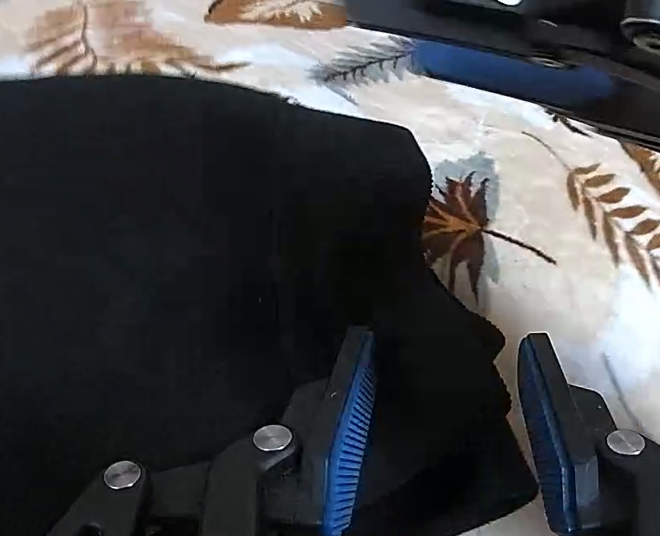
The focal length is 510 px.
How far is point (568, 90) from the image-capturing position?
12.9 centimetres

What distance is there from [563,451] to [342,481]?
0.038 metres

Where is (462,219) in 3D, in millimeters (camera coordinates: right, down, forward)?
(66, -24, 247)

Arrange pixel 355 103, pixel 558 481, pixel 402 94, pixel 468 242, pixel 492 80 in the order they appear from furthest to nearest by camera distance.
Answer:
pixel 402 94, pixel 355 103, pixel 468 242, pixel 492 80, pixel 558 481

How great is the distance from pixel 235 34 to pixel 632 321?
31.6 centimetres

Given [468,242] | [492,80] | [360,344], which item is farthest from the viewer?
[468,242]

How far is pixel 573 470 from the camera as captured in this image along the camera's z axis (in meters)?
0.070

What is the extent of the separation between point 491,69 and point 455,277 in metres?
0.104

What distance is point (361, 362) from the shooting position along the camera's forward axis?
0.357 feet

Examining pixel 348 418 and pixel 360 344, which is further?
pixel 360 344

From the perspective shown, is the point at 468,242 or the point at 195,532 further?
the point at 468,242

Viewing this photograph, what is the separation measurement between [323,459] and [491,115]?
314 mm

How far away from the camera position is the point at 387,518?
12.4 centimetres

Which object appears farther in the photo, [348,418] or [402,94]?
[402,94]

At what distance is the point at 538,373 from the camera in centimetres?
9.8

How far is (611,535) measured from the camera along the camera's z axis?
0.061 m

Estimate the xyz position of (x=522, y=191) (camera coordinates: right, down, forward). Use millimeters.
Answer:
(110, -44, 274)

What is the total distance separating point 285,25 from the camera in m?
0.370

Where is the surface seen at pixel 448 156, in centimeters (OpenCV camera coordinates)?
(6.8, -6.5, 28.6)

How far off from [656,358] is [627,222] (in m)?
0.121

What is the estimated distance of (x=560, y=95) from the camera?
0.131 m

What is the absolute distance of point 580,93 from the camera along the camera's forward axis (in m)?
0.128

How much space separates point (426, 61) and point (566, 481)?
0.390 ft
